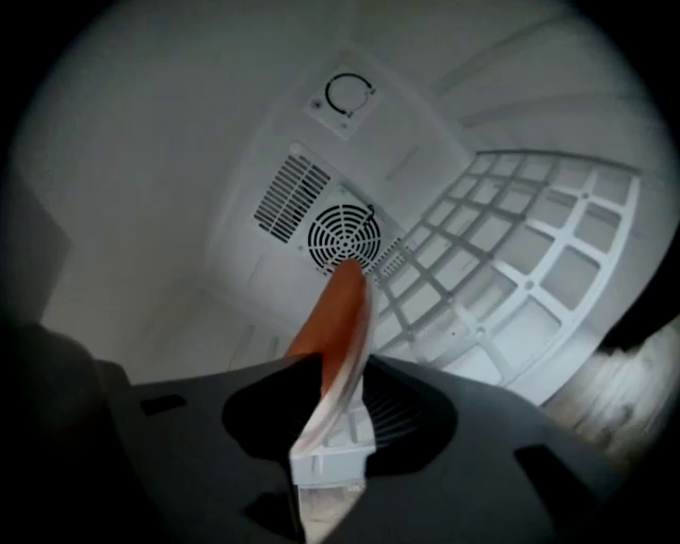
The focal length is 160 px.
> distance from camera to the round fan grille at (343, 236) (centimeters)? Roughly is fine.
18 cm
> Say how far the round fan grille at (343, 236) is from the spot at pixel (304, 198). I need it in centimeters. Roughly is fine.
6 cm
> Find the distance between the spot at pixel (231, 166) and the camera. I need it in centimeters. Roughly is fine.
14 cm
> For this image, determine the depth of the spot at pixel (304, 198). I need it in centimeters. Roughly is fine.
16 cm
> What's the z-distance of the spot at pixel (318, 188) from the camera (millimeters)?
158 mm
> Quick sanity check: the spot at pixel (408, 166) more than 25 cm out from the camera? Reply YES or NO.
NO
